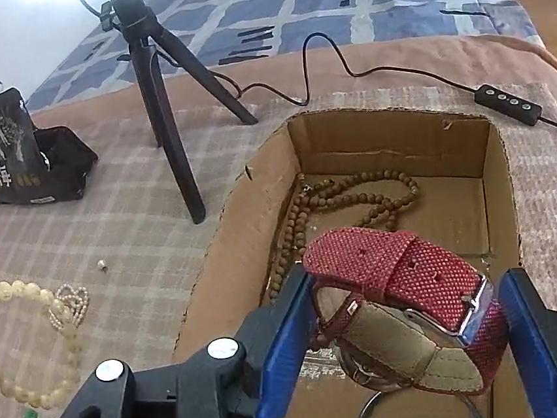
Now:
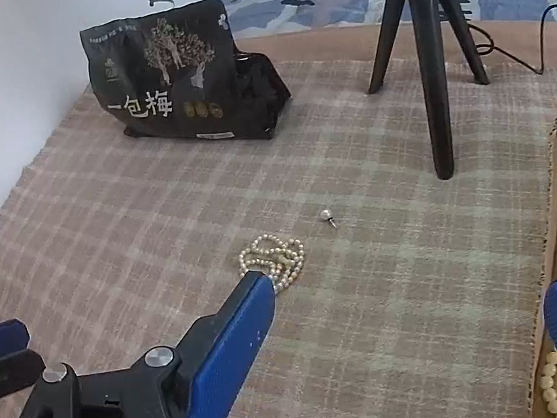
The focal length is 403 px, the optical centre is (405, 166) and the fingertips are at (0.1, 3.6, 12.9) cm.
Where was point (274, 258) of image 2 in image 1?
[68, 303]
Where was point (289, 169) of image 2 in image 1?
[87, 226]
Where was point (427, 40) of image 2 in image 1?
[153, 102]
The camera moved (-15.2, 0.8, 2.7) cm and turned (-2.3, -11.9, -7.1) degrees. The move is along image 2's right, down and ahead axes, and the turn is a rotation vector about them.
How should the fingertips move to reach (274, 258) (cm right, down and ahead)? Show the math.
In image 1: (68, 303)
Lens distortion: too large to triangulate
Estimated depth ≈ 27.8 cm
Right of the camera ≈ -9.5 cm
Down from the camera ≈ 6.7 cm
From the fingertips = (right, down, depth) − fingertips = (-9.5, 6.7, 27.8) − (0.1, 3.6, 12.9) = (-9.6, 3.1, 14.9) cm
Would the fingertips close on that exact spot? no
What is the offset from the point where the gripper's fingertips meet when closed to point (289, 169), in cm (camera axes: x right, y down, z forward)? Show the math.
In image 1: (87, 226)
Lens distortion: too large to triangulate
Estimated depth ≈ 34.0 cm
Right of the camera ≈ -10.0 cm
Down from the camera ≈ 0.3 cm
From the fingertips = (right, down, depth) − fingertips = (-10.0, 0.3, 34.0) − (0.1, 3.6, 12.9) = (-10.1, -3.3, 21.1) cm
Would the fingertips close on that exact spot? no
